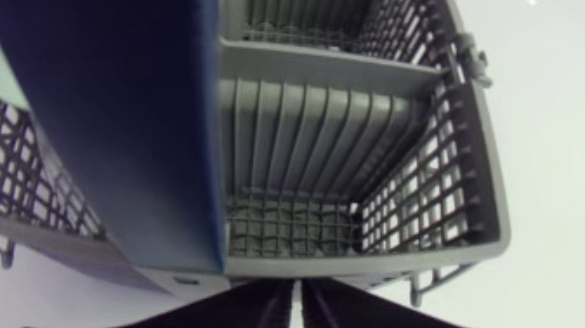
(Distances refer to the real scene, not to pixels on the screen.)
Between the point at x=580, y=78 and the point at x=2, y=327, the distance is 47.9cm.
The depth at the point at x=37, y=283 is 16.8cm.
The real-world distance between the point at x=573, y=65 and the point at x=545, y=250 is approximately 20.6cm.
The Euclidean distance from the point at x=37, y=283 to the point at x=518, y=4 measures 45.0cm.
